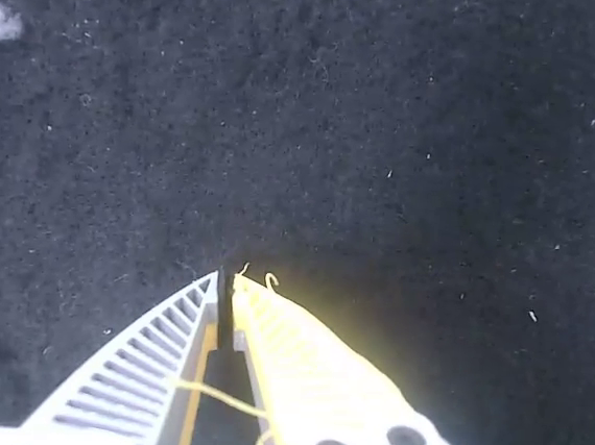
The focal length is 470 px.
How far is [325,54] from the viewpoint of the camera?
145 millimetres

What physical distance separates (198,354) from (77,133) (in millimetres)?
79

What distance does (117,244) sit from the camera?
0.138m

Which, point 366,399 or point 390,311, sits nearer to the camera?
point 366,399

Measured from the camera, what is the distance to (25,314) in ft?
0.443

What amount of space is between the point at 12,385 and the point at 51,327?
0.78 inches

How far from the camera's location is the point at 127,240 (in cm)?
13.8

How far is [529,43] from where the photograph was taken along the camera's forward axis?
0.151 metres

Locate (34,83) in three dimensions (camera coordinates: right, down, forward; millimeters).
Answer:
(-78, -41, 137)

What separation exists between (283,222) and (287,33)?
0.189ft

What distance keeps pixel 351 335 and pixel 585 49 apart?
114mm

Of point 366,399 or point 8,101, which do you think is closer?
point 366,399

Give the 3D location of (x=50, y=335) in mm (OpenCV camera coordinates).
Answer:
(-72, 33, 136)

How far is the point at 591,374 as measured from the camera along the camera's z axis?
5.79 inches

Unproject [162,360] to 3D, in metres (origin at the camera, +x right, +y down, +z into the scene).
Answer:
(-0.026, 0.027, 0.092)

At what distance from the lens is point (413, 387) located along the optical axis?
0.469 ft

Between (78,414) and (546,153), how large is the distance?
0.143m

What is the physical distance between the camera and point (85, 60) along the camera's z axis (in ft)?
0.454

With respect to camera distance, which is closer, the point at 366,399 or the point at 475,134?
the point at 366,399

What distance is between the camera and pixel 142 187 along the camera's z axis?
13.9cm

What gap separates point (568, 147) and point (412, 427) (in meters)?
0.113
